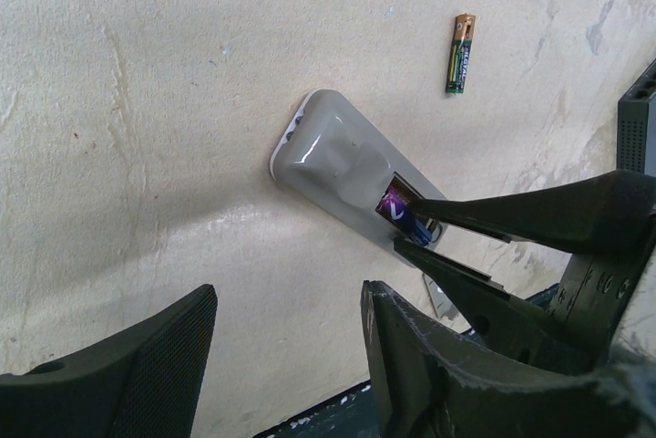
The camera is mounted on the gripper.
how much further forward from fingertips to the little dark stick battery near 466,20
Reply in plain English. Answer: The gripper's remaining advance to be level with the little dark stick battery near 466,20 is 15 centimeters.
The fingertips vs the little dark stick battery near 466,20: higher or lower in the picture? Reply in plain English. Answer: The fingertips are lower in the picture.
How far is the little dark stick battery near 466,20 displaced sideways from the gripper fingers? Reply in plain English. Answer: The side-to-side move that centers the gripper on the little dark stick battery near 466,20 is 9 centimeters to the right.
